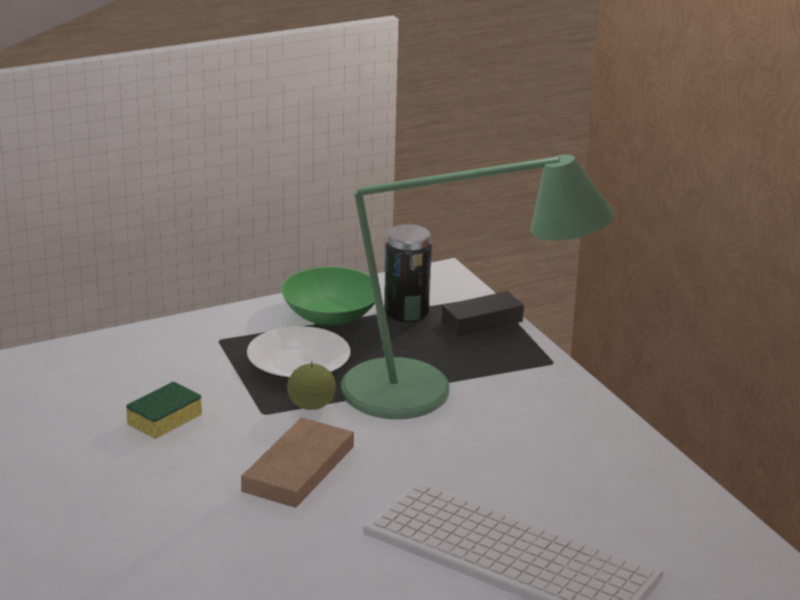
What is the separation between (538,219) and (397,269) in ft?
1.331

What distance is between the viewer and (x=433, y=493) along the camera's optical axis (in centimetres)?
229.8

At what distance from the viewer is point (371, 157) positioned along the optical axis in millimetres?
3100

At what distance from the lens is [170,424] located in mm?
2441

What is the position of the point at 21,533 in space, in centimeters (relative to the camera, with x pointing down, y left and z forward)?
(29.5, 47.9, 222.5)

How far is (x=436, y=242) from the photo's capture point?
5.078 metres

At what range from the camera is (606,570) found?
7.082 feet

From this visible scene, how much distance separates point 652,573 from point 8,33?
4795 millimetres

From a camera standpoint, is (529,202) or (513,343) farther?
(529,202)

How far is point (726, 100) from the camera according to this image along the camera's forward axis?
2619 millimetres

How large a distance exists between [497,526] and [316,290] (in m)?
0.690

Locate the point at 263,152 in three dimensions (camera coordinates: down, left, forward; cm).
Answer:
(-25.1, 23.2, 299.5)

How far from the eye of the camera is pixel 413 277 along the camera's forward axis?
270.7 cm

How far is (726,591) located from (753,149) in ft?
2.390

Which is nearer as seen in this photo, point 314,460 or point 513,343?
point 314,460

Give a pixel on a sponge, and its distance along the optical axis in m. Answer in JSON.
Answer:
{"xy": [164, 409], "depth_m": 2.436}

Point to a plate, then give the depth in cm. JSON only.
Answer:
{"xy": [297, 349], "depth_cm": 265.4}

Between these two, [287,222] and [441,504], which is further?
[287,222]

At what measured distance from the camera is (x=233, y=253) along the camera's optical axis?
305.5 cm
